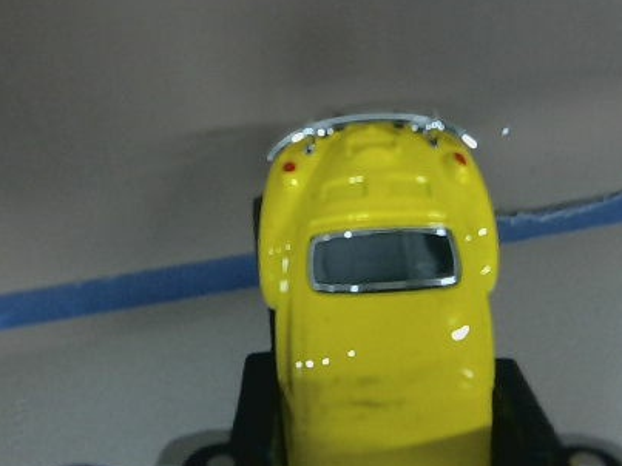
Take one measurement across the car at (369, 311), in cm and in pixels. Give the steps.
True size: about 4.1 cm
Opposite edges: (270, 311), (488, 311)
Apparent size = 488 - 270 = 218 px
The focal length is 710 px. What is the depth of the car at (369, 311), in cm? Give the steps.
Depth = focal length * true size / apparent size = 710 * 4.1 / 218 = 13.4 cm
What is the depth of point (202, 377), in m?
0.194
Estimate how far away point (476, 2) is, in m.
0.166
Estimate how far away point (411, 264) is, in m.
0.132
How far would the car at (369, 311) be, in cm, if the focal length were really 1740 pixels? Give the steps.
Depth = focal length * true size / apparent size = 1740 * 4.1 / 218 = 32.7 cm
